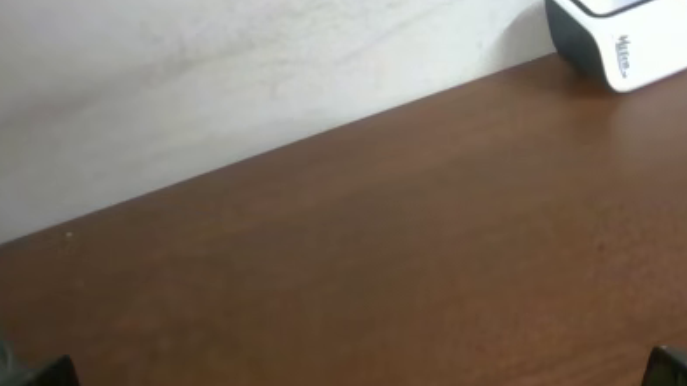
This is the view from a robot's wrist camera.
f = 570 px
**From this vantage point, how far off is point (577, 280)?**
Looks like 324 millimetres.

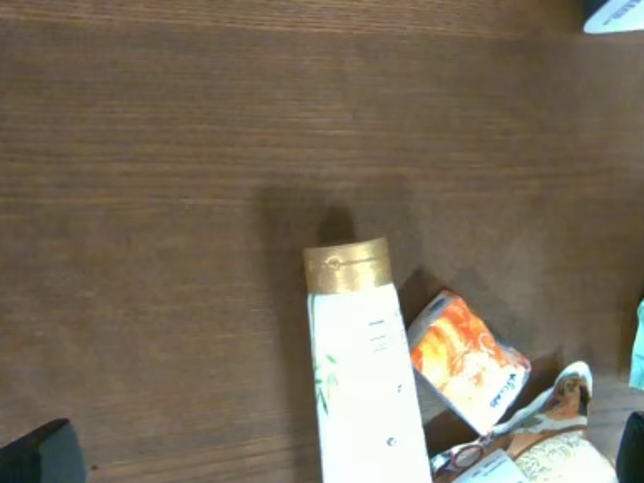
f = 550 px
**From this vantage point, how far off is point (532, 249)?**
Looks like 355 millimetres.

